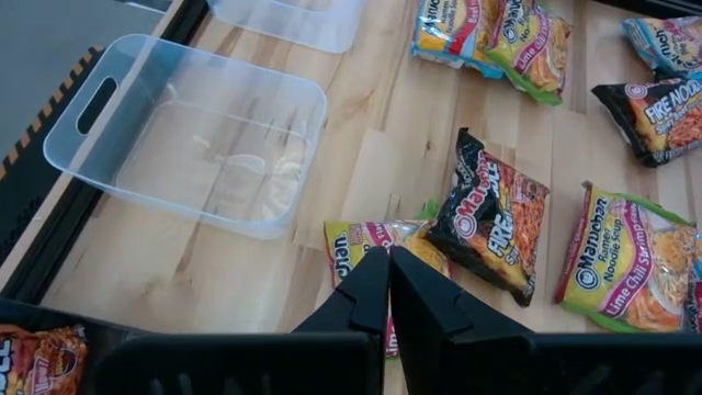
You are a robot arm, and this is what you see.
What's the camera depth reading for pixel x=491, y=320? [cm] 6.2 cm
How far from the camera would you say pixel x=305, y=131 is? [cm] 39.5 cm
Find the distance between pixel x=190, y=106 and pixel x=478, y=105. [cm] 33.7 cm
